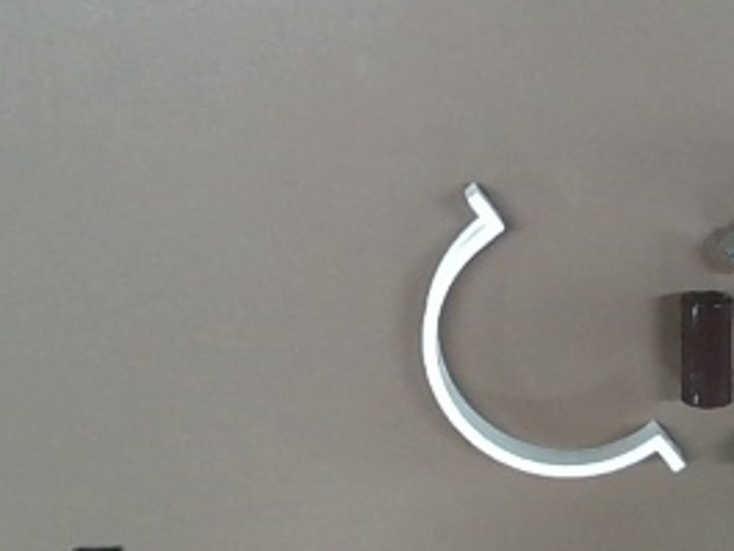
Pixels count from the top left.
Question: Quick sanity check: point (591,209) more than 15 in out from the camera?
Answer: yep

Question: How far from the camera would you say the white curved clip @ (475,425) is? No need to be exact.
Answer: 24 in

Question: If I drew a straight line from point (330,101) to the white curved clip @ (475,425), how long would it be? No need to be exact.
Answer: 8 in

